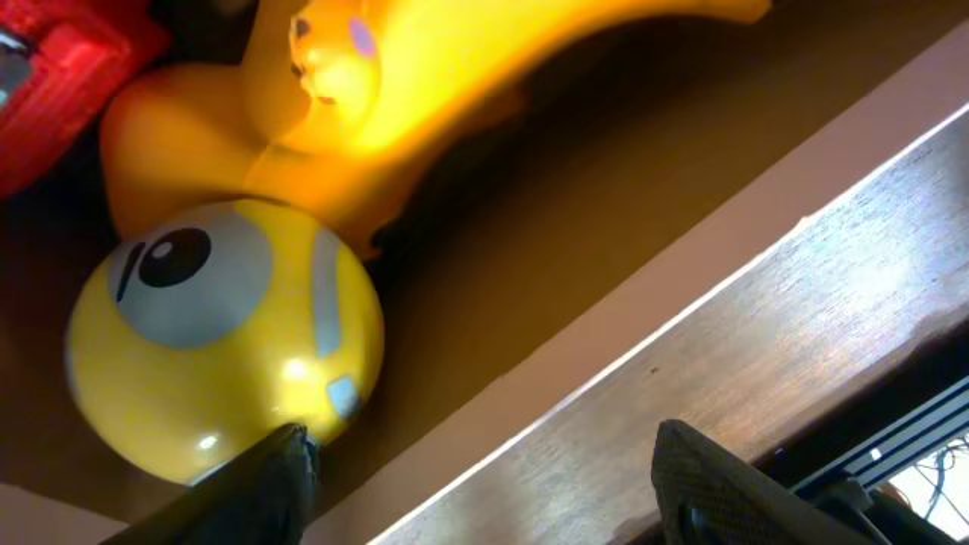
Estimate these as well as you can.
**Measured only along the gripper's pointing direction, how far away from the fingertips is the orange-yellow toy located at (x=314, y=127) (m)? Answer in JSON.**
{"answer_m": 0.023}

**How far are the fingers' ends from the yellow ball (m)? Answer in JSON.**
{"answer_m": 0.051}

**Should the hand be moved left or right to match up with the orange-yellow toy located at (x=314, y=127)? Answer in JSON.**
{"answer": "left"}

